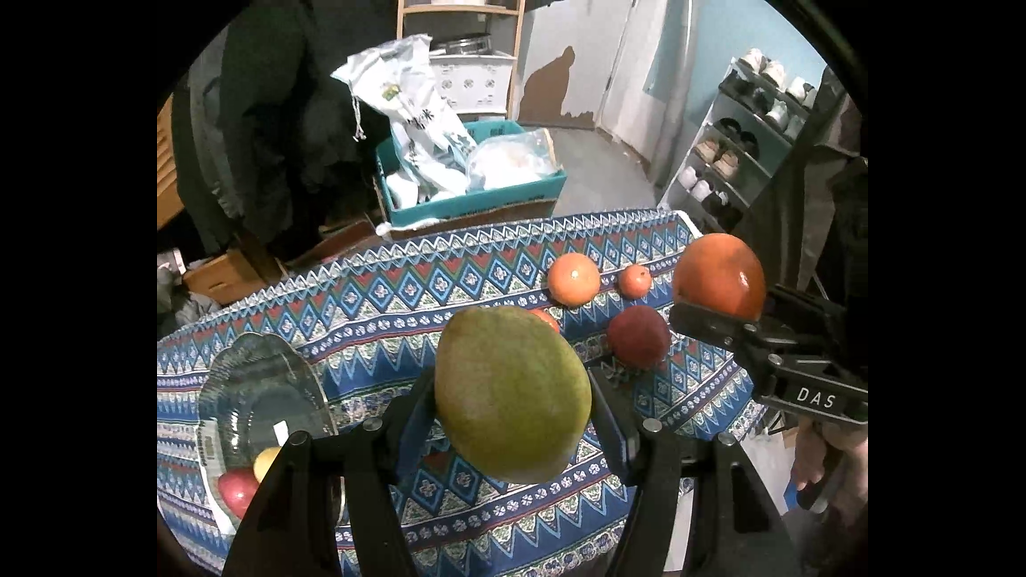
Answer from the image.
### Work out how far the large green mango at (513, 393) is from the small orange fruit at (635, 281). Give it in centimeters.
Approx. 30.2 cm

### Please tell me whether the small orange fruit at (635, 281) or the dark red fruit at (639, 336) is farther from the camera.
The small orange fruit

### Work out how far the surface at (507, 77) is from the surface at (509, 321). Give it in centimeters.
Approx. 69.7 cm

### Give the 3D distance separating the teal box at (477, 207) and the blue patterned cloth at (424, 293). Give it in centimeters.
Approx. 23.0 cm

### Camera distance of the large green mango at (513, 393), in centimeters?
Approx. 7.9 cm

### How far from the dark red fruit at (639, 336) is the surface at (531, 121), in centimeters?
Approx. 163.2 cm

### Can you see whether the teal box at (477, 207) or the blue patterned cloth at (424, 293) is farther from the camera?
The teal box

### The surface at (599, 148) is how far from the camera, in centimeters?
Approx. 140.6 cm

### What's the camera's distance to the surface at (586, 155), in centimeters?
Approx. 131.1 cm

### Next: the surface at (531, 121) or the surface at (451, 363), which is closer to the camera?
The surface at (451, 363)

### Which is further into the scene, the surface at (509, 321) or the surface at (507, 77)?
The surface at (507, 77)

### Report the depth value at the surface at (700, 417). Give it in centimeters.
Approx. 25.9 cm

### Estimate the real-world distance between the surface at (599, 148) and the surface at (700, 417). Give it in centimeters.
Approx. 159.3 cm

